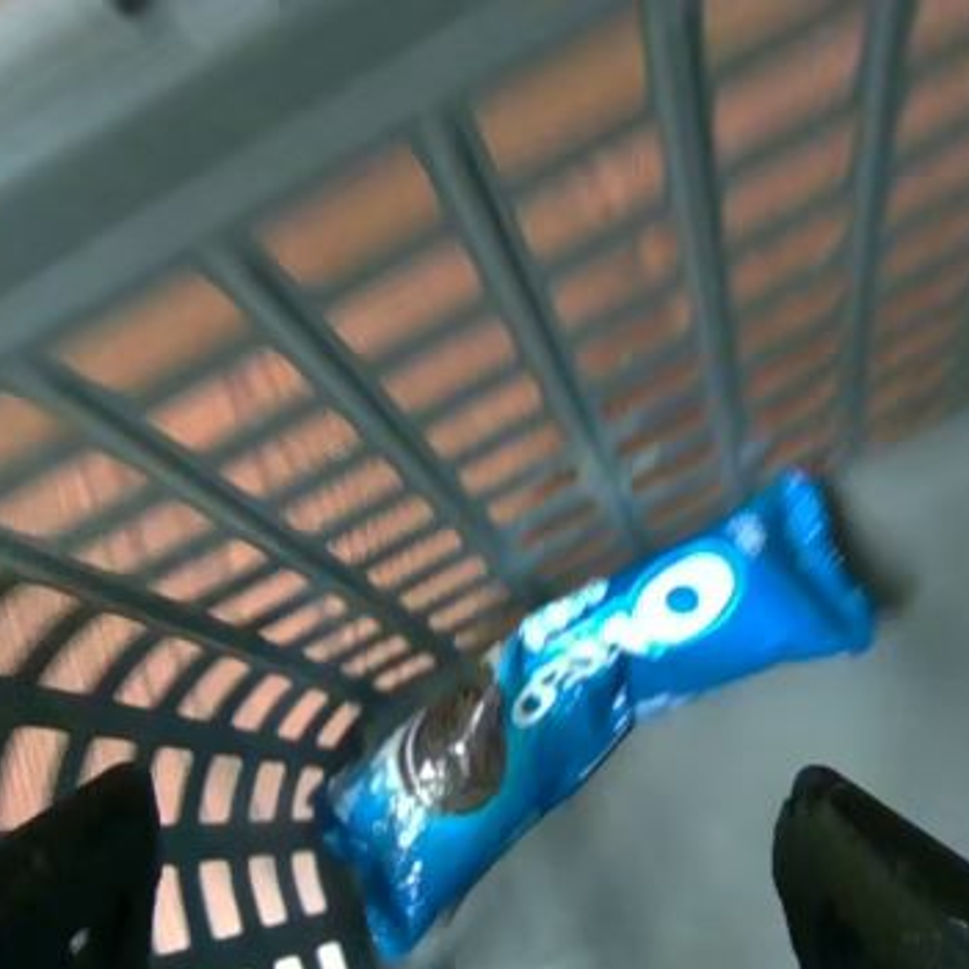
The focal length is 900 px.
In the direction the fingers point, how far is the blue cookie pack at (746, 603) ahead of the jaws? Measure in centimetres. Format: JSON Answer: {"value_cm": 15.1}
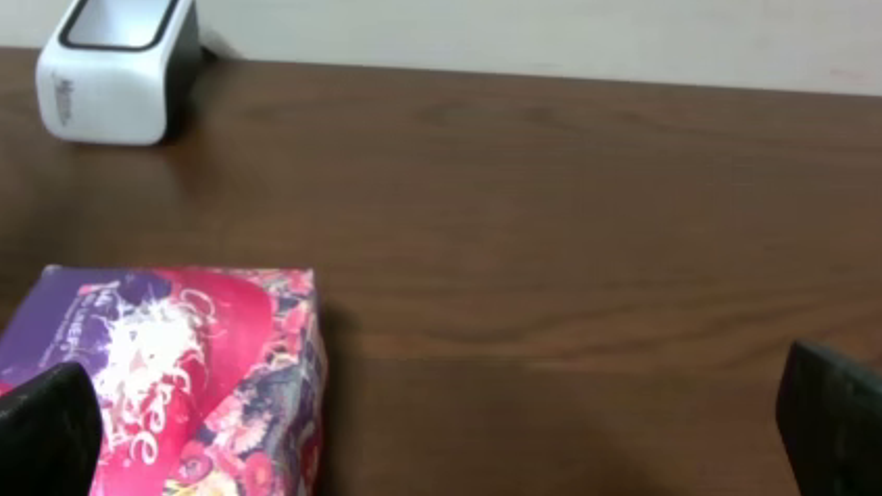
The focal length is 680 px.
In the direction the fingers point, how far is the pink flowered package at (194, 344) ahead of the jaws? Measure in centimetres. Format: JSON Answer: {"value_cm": 11.7}
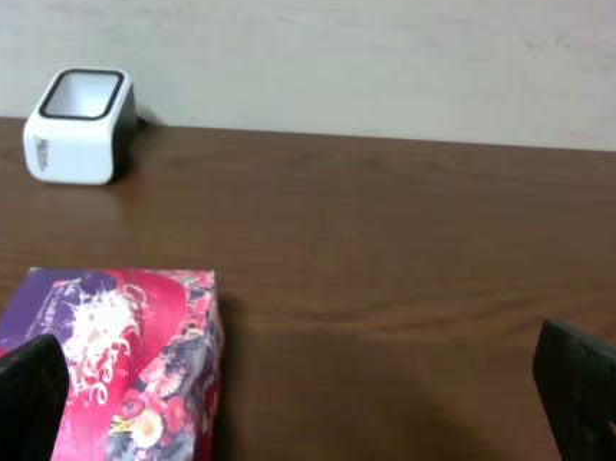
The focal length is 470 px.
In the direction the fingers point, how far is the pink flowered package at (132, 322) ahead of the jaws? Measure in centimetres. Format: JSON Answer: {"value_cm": 11.8}
